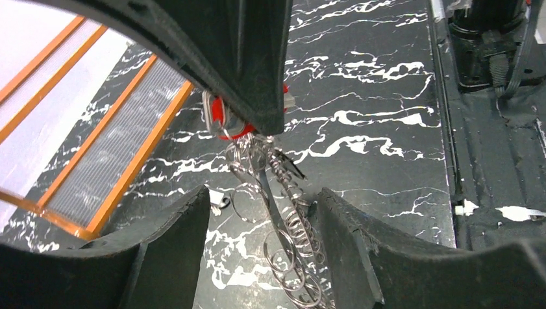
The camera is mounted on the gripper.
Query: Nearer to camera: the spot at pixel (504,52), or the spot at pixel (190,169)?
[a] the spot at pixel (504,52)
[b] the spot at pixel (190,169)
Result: a
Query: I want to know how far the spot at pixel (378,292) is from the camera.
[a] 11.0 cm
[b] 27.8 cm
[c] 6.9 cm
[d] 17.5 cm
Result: c
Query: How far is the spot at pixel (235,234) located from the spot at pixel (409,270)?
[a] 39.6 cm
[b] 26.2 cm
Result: b
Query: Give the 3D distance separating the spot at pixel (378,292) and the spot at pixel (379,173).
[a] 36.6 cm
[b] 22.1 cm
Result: b
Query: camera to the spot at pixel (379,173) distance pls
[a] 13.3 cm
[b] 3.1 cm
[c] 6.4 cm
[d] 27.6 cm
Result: d
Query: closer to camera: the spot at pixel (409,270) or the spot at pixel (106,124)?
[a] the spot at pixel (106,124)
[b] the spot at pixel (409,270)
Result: b
